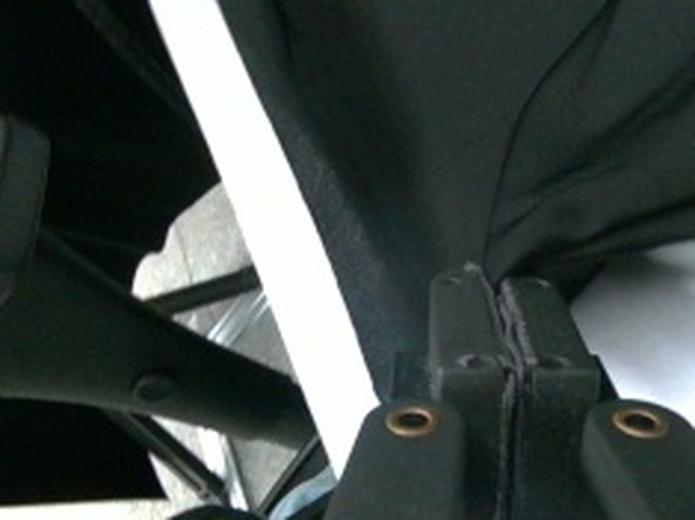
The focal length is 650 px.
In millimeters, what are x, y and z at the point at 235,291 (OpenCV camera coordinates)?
(-232, 66, 1395)

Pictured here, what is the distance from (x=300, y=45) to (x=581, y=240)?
106 millimetres

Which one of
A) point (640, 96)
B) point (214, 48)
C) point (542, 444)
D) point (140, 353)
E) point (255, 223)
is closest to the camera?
point (542, 444)

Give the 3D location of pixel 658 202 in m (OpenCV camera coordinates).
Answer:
(0.057, -0.011, 0.113)

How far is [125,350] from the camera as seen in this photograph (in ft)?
1.229

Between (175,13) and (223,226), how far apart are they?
1284 mm

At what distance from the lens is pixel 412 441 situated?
0.221 feet

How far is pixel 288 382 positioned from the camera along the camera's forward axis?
18.22 inches

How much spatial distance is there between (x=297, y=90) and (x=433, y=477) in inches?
5.70

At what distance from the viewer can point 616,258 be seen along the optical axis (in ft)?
0.414

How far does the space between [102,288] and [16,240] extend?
0.097 metres

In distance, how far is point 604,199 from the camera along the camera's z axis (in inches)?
4.84

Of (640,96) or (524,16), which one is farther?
(524,16)

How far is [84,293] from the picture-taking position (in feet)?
1.133

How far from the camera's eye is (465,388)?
0.077 meters

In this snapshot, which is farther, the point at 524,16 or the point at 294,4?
the point at 294,4

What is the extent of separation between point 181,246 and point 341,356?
1593mm

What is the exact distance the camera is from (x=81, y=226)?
4.211 ft

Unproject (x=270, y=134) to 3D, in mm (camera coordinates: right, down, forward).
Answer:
(-26, -43, 226)

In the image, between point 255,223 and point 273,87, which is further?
point 255,223

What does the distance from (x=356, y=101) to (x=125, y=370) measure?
258 millimetres

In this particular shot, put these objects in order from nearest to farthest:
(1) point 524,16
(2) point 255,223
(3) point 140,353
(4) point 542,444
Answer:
(4) point 542,444, (1) point 524,16, (2) point 255,223, (3) point 140,353

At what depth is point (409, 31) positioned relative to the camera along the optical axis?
17.8 centimetres
